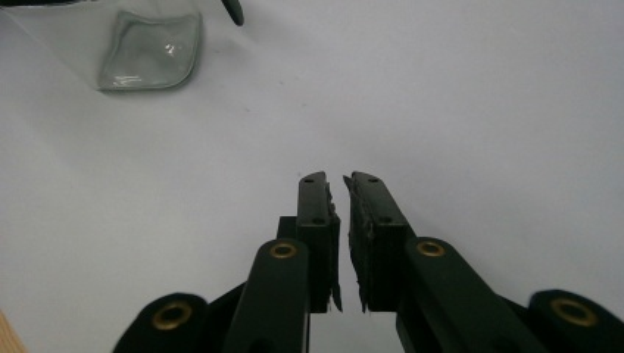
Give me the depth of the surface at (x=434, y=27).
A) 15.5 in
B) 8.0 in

B) 8.0 in

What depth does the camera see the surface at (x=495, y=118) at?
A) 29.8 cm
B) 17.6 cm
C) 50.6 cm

B) 17.6 cm

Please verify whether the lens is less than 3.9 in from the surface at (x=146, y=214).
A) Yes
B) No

B) No

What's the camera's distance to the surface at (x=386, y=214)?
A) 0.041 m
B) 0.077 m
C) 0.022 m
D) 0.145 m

B) 0.077 m

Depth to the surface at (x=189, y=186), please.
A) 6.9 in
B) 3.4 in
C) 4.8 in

A) 6.9 in

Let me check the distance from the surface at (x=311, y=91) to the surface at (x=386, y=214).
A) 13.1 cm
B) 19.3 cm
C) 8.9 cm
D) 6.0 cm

A) 13.1 cm

